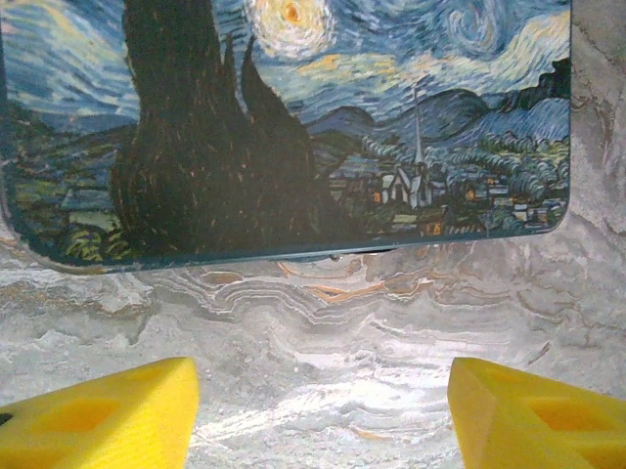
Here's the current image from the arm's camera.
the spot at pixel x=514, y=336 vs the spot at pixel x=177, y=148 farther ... spot at pixel x=514, y=336
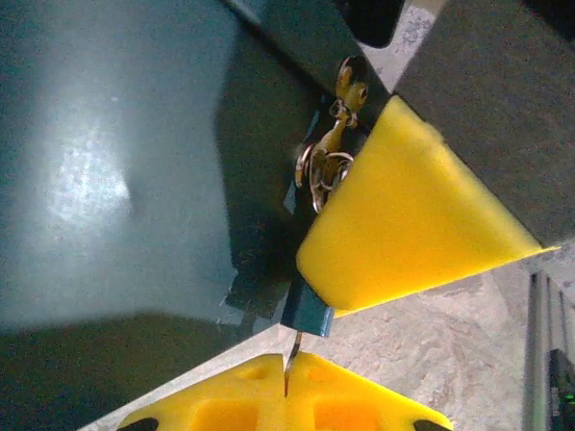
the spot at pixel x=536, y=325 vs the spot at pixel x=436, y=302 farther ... spot at pixel x=536, y=325
